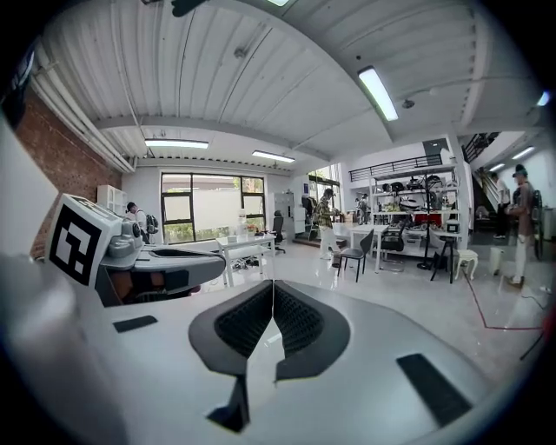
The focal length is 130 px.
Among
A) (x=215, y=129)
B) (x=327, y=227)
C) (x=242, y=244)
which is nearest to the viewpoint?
(x=242, y=244)

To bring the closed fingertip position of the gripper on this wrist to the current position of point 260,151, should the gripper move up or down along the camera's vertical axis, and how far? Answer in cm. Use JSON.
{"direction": "up", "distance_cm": 152.8}

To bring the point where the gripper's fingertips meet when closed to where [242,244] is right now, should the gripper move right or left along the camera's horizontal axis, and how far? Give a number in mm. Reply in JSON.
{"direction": "left", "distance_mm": 421}

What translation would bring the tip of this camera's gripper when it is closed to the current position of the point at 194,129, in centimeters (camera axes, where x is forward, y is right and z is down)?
(174.2, -142.8, -159.2)

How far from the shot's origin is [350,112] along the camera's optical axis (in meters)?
1.805

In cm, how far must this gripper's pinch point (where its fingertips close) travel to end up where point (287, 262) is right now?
297.5

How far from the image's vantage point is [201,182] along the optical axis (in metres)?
3.887

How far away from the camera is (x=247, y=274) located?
93.66 inches

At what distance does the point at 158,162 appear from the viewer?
2.801 metres

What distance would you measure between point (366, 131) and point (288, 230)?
3.928 meters

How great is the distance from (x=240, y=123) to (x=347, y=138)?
8.342ft

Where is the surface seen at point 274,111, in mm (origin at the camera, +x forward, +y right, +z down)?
(1916, -7, -1824)

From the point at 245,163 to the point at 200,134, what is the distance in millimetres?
2098

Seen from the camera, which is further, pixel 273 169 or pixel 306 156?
pixel 273 169

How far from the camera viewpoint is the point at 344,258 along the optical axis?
2.730m

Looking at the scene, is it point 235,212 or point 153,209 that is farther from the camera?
point 235,212

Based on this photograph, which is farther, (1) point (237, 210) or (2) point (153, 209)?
(1) point (237, 210)

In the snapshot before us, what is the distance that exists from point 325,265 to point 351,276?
0.668 m

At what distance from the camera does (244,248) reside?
6.963ft

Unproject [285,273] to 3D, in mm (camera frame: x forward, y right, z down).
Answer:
(2371, 189, 1072)

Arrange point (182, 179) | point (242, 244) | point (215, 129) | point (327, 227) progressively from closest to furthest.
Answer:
point (242, 244), point (215, 129), point (327, 227), point (182, 179)

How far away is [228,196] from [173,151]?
224.1 cm

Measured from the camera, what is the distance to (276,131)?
2.542 meters

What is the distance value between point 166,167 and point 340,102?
451.8 cm

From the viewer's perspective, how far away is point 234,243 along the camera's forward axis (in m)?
1.628

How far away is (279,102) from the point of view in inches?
66.06

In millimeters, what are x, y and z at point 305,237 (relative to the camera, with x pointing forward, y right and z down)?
(4804, 1121, 778)
